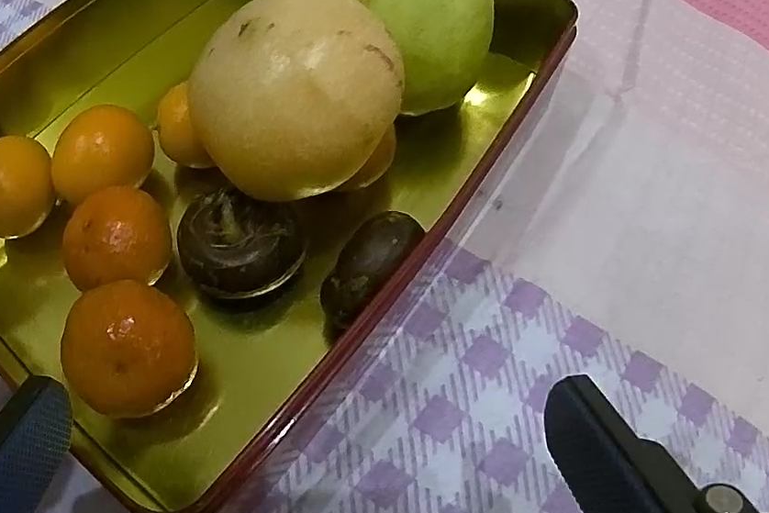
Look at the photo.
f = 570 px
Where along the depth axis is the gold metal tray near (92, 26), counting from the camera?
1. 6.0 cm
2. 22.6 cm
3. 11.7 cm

2. 22.6 cm

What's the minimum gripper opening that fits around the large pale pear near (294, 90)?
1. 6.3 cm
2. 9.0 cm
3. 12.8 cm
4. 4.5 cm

1. 6.3 cm

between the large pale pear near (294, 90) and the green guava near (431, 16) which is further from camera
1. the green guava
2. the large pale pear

1. the green guava

